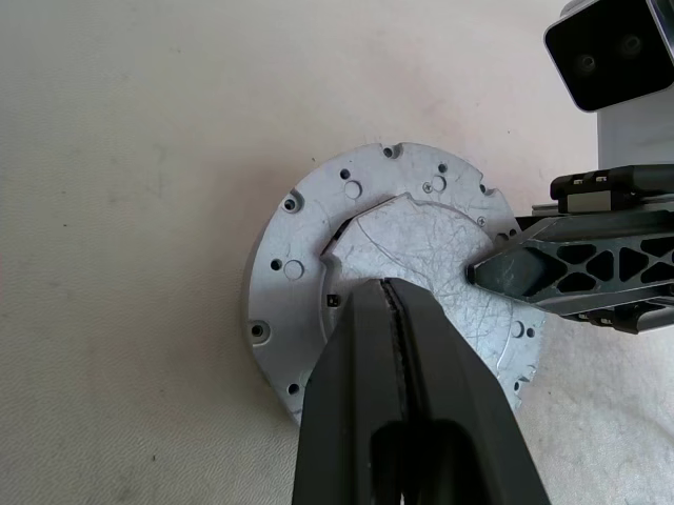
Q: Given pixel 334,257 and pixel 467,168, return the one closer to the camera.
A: pixel 334,257
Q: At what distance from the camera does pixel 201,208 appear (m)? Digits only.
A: 0.158
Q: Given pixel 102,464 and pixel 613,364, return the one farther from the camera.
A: pixel 613,364
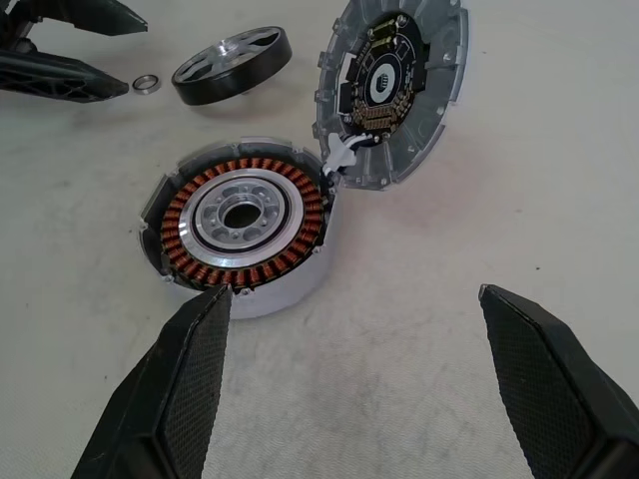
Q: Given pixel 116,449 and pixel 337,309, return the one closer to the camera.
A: pixel 116,449
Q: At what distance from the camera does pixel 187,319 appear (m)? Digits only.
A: 0.074
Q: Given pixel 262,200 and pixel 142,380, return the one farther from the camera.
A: pixel 262,200
